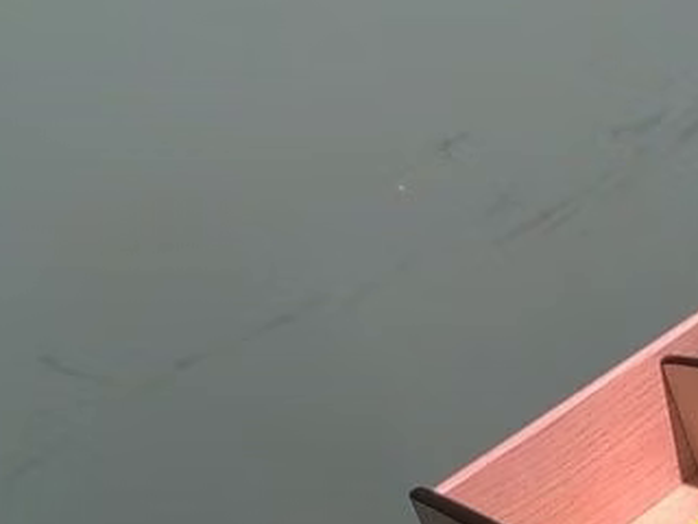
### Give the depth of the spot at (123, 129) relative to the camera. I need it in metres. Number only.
0.382

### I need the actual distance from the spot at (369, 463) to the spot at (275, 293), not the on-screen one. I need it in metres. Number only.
0.104

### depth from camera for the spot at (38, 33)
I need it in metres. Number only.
0.366

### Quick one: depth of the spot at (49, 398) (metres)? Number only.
0.389

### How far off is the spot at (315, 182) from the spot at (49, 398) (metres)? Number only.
0.156

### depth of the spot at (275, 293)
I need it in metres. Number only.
0.414

